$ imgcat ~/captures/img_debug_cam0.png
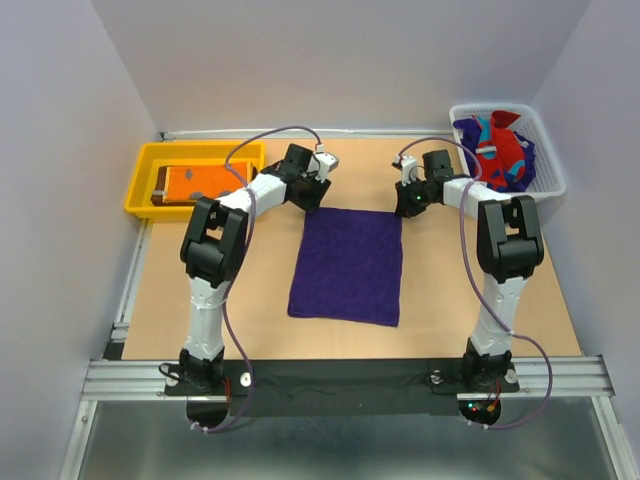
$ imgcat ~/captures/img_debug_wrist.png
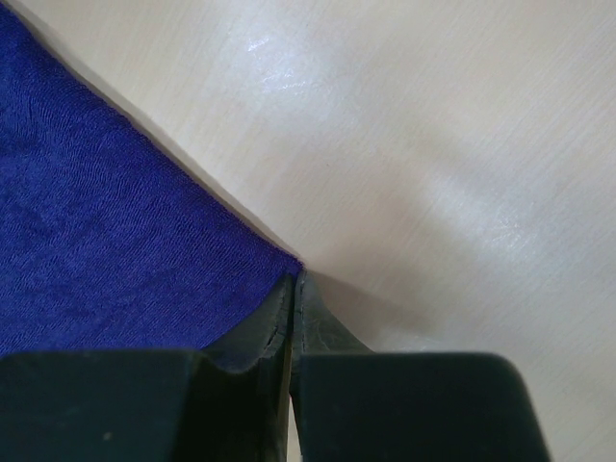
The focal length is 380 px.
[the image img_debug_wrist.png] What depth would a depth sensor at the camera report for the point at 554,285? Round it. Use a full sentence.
The point at 554,285 sits 14 cm from the camera.
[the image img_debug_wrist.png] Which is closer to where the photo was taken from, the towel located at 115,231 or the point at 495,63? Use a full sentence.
The nearer to the camera, of the towel located at 115,231 and the point at 495,63, is the point at 495,63.
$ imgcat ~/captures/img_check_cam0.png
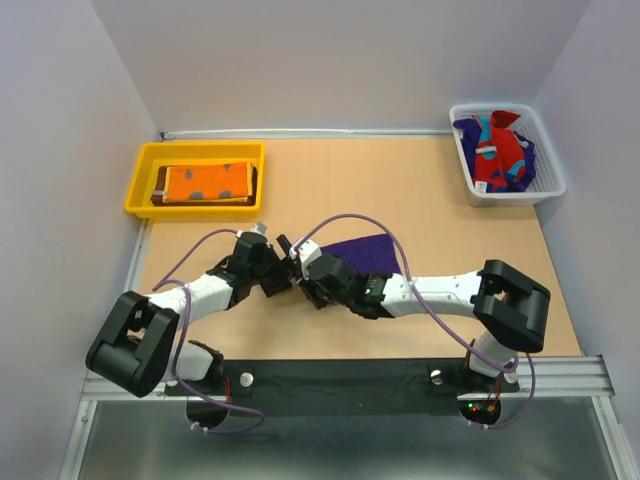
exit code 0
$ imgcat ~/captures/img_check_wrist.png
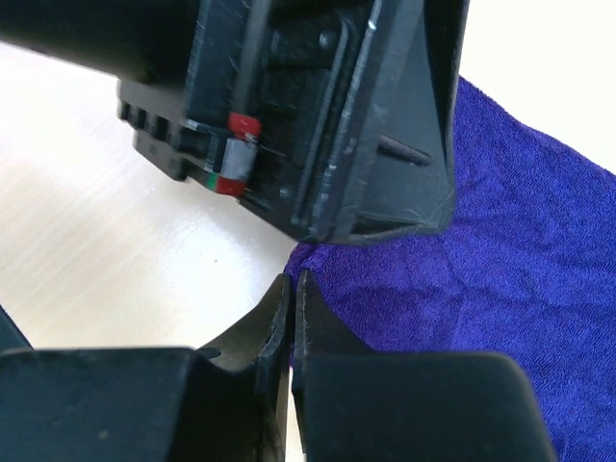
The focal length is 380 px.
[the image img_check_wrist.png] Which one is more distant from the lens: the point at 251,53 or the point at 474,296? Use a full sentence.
Checking the point at 251,53 against the point at 474,296, the farther from the camera turns out to be the point at 474,296.
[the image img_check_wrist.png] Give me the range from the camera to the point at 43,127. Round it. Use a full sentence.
The camera's distance to the point at 43,127 comes out to 22 cm.
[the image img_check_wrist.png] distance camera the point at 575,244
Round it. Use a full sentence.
The camera is separated from the point at 575,244 by 19 cm.
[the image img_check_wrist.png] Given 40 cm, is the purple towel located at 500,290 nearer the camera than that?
Yes.
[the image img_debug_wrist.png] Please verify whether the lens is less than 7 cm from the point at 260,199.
No.
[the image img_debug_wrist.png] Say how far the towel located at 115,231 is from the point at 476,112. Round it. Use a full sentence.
Taking depth into account, the towel located at 115,231 and the point at 476,112 are 15 cm apart.
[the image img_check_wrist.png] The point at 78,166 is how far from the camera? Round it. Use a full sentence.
From where the picture was taken, the point at 78,166 is about 22 cm away.
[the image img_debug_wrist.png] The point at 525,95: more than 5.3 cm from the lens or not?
Yes.
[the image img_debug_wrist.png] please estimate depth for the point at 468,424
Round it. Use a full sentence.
From where the picture was taken, the point at 468,424 is about 3 cm away.
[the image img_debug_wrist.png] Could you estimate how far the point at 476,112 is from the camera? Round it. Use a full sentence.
The estimated depth of the point at 476,112 from the camera is 13 cm.
